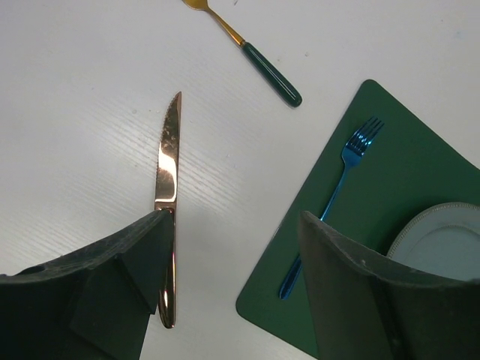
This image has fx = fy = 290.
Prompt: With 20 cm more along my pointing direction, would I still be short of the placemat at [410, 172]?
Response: No

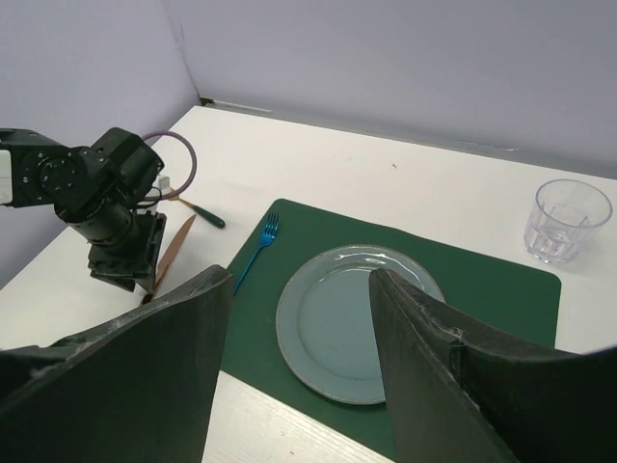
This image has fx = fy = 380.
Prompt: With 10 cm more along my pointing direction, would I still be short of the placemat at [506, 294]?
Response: Yes

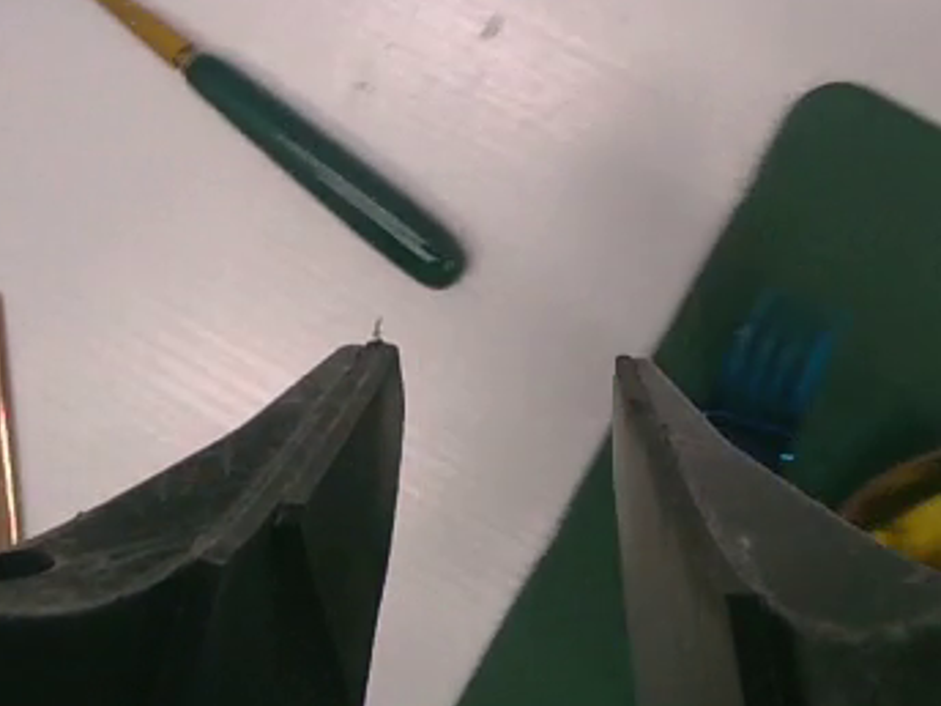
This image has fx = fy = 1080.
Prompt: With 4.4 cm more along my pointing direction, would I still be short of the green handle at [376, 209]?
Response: Yes

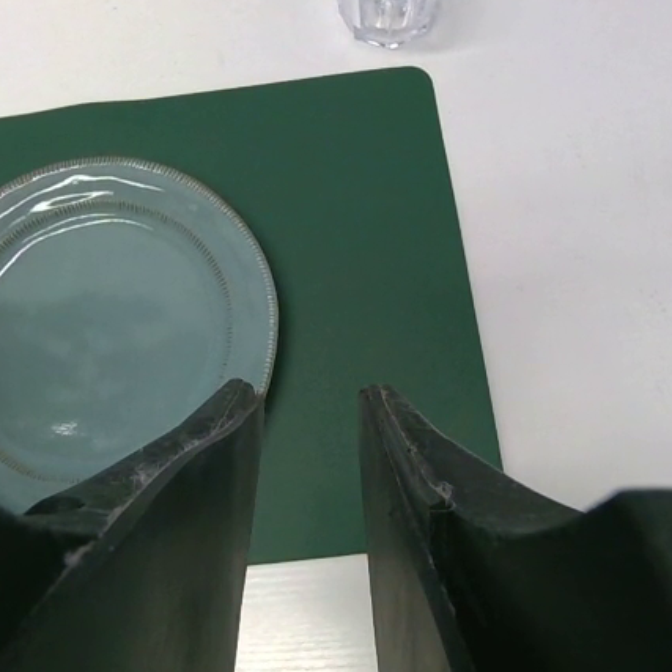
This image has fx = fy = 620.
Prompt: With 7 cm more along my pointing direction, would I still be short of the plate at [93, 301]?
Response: Yes

